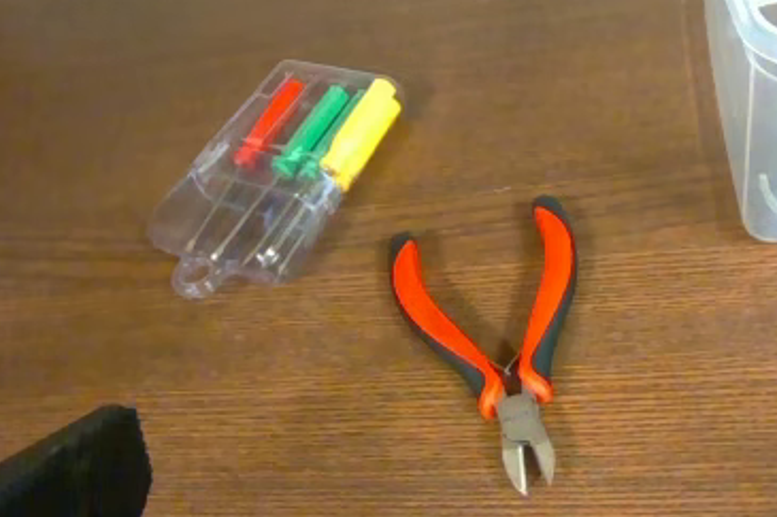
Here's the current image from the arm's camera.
In this picture, the handle seen at 437,328 is left of the gripper or right? Answer: left
Tell me the distance from the viewpoint to the handle seen at 437,328. In cm, please. Answer: 24 centimetres
Does the TCP fall short of the pliers after 20 centimetres along its heading? (Y/N) Answer: N
